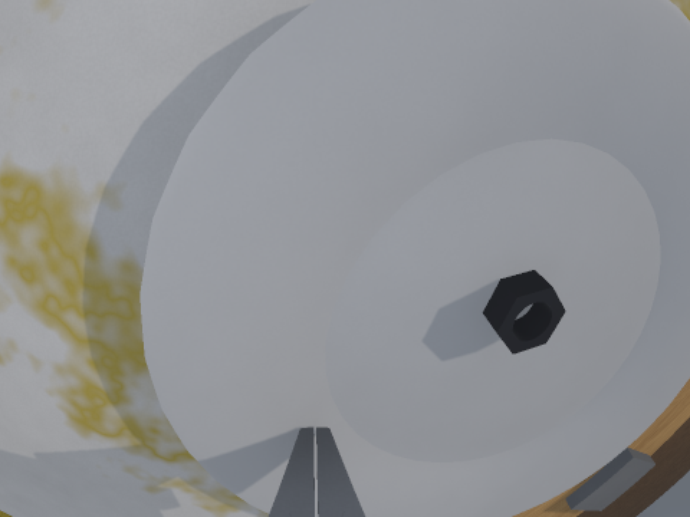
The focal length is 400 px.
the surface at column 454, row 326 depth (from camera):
11 centimeters.
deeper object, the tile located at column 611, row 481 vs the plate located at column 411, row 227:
The tile.
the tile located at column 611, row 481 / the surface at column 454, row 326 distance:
19 centimeters.
